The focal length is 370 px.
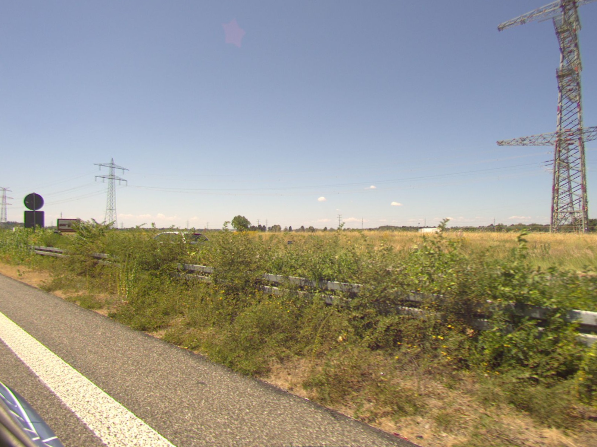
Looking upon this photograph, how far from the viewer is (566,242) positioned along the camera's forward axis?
23.7 metres

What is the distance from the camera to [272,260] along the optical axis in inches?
232

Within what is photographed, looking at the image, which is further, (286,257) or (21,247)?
(21,247)

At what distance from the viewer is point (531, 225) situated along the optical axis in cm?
330

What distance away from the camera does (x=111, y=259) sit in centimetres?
937

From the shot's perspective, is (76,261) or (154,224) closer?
(154,224)

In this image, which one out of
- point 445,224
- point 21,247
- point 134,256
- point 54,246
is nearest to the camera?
point 445,224

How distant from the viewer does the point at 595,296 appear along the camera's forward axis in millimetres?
3071

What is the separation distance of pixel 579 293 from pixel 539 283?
1.01 feet

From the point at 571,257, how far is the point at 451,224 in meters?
21.5

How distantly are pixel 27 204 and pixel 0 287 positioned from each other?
9129mm

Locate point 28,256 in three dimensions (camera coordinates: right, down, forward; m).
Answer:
(-10.89, 1.31, 15.52)

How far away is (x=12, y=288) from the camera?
30.6ft

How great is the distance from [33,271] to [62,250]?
6.63ft

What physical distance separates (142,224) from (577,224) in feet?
303

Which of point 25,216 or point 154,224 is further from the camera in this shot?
point 25,216

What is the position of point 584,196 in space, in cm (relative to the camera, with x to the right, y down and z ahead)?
(6054, -551, 7616)

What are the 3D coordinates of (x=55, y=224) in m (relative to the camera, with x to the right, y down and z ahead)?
(-50.57, 0.14, 79.93)

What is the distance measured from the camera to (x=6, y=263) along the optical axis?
16204 millimetres

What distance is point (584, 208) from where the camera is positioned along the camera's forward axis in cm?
7603

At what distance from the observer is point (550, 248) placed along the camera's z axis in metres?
21.8

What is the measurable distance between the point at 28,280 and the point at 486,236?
29427mm

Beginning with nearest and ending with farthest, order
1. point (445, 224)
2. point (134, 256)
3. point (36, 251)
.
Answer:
point (445, 224) < point (134, 256) < point (36, 251)
